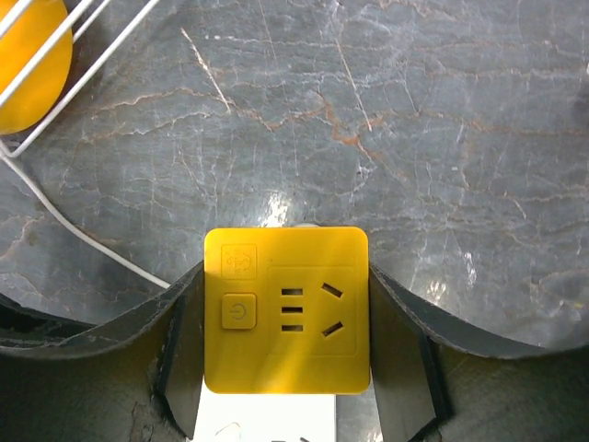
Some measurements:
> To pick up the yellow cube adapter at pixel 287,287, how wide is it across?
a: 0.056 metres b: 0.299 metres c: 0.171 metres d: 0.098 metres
a
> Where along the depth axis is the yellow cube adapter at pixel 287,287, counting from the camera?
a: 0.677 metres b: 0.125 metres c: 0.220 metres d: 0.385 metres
b
